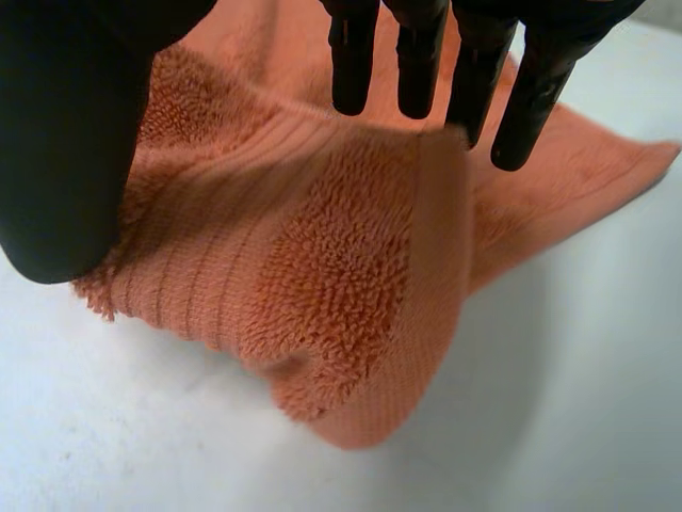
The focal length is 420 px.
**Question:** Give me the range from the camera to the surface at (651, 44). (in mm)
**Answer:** 406 millimeters, roughly.

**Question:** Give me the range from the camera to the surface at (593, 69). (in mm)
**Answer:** 341 millimeters, roughly.

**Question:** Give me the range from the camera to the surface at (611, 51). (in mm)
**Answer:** 378 millimeters, roughly.

